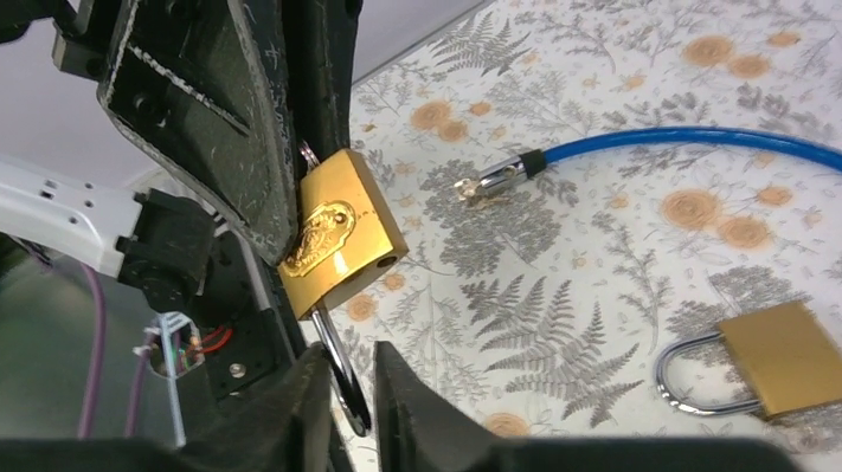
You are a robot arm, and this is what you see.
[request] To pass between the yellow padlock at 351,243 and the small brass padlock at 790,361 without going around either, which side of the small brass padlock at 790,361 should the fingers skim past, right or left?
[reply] Left
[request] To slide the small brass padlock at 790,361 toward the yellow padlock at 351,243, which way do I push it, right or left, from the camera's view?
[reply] Left
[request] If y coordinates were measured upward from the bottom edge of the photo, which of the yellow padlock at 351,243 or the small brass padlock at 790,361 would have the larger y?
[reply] The yellow padlock
